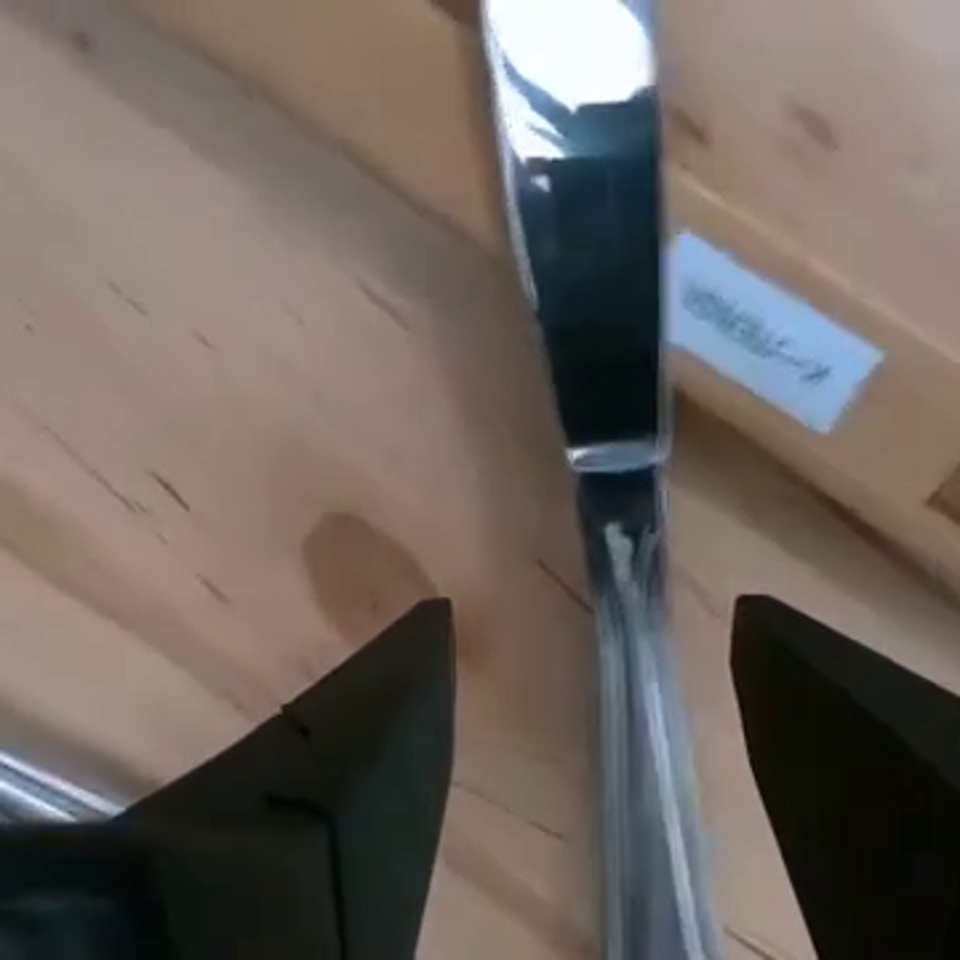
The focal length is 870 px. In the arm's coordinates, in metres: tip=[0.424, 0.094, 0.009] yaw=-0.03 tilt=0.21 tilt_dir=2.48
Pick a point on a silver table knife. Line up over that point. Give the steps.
Silver table knife: at (590, 398)
Going straight down, the gripper lands at: (613, 599)
Gap right in the picture ≈ -0.003 m
Gap up in the picture ≈ 0.028 m
Picture right, in the arm's axes = (cos(yaw), sin(yaw)) = (cos(-0.03), sin(-0.03)) = (1.000, -0.030)
Picture up, in the arm's axes = (-sin(yaw), cos(yaw)) = (0.030, 1.000)
Move = gap right × picture right + gap up × picture up = -0.003 × (1.000, -0.030) + 0.028 × (0.030, 1.000) = (-0.002, 0.028) m
Target = tip + move = (0.424, 0.094) + (-0.002, 0.028) = (0.422, 0.122) m
Distance to move = √((-0.002)² + 0.028²) = 0.028 m
Lined up before the move (within 0.02 m)? 0.028 ≥ 0.02, so no
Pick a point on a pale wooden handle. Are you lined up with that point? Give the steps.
Pale wooden handle: at (910, 398)
Going straight down, the gripper lands at: (613, 599)
Gap right in the picture ≈ 0.036 m
Gap up in the picture ≈ 0.028 m
Picture right, in the arm's axes = (cos(yaw), sin(yaw)) = (cos(-0.03), sin(-0.03)) = (1.000, -0.030)
Picture up, in the arm's axes = (-sin(yaw), cos(yaw)) = (0.030, 1.000)
Move = gap right × picture right + gap up × picture up = 0.036 × (1.000, -0.030) + 0.028 × (0.030, 1.000) = (0.037, 0.027) m
Target = tip + move = (0.424, 0.094) + (0.037, 0.027) = (0.461, 0.121) m
Distance to move = √(0.037² + 0.027²) = 0.046 m
Lined up (within 0.02 m)? 0.046 ≥ 0.02, so no
